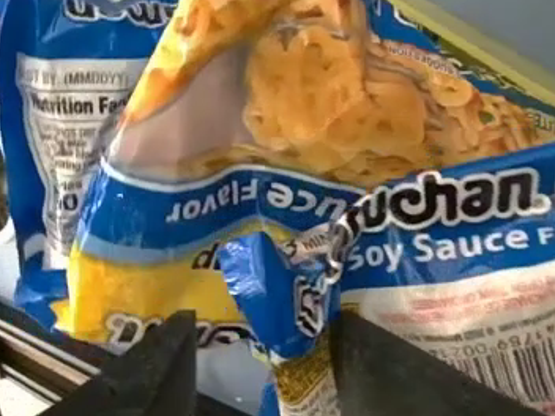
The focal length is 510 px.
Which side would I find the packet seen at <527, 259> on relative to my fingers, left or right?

Right for the packet seen at <527, 259>.

